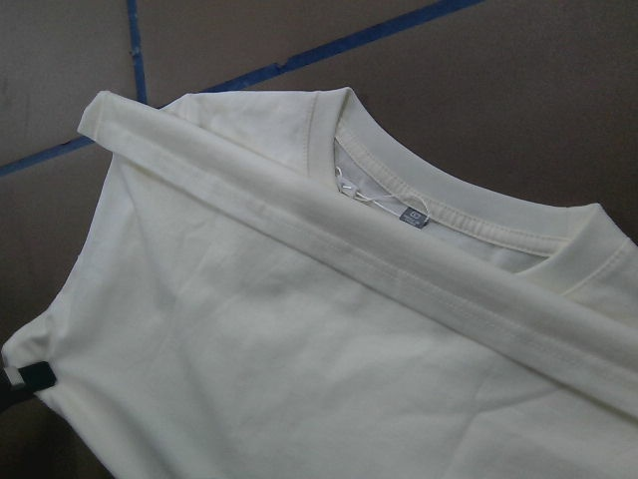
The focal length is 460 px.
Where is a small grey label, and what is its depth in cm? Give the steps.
Pixel: (413, 217)
Edge pixels: (404, 212), (425, 223)
Apparent size = sqrt((425 - 404)**2 + (223 - 212)**2) = 24 px
Real size ~ 1.4 cm
Depth = focal length * real size / apparent size = 460 * 1.4 / 24 = 26.8 cm
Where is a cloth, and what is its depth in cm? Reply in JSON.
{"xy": [251, 321], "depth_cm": 31.8}
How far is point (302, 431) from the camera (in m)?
0.30
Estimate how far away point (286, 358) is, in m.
0.31
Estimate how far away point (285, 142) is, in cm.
31.8
